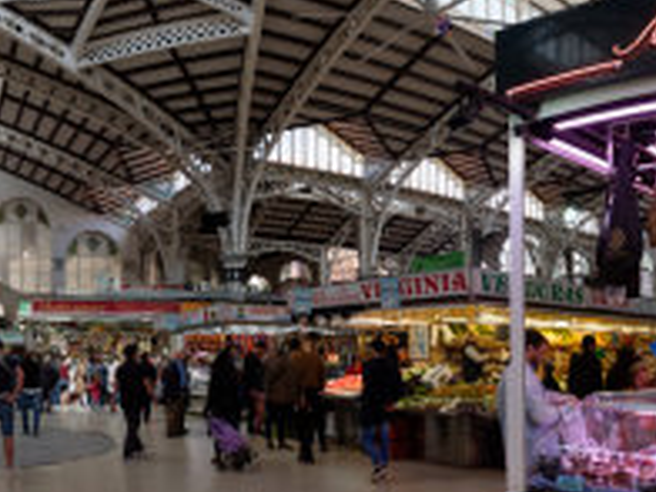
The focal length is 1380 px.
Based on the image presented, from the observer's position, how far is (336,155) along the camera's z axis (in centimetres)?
4290

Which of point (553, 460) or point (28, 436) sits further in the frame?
point (28, 436)

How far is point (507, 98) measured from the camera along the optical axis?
7.93m

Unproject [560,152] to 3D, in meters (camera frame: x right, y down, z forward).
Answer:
(1.35, -0.57, 8.60)

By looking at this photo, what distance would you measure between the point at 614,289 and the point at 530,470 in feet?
4.25

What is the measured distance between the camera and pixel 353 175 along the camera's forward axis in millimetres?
43227

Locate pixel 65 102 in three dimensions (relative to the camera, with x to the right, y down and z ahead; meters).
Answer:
(-6.40, -3.52, 33.35)

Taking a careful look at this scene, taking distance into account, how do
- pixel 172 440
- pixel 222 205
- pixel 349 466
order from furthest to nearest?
1. pixel 222 205
2. pixel 172 440
3. pixel 349 466

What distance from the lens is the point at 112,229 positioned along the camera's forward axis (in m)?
51.2

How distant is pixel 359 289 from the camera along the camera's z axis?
21599 mm

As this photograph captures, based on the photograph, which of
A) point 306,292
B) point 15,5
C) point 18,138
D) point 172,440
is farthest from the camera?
point 18,138

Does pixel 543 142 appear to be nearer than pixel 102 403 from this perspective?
Yes

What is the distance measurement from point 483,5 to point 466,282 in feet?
40.2

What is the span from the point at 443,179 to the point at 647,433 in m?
38.6

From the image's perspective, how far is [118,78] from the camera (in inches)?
1286

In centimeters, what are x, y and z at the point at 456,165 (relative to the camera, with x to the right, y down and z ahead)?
(390, -253, 4450)

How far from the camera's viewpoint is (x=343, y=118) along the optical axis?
119 ft

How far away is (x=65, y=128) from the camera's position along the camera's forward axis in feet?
140

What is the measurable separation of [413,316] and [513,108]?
15127mm

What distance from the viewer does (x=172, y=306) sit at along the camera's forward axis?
37.4m

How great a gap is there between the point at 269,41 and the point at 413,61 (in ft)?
13.0

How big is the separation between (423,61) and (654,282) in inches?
371

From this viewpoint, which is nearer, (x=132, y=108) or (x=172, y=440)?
(x=172, y=440)
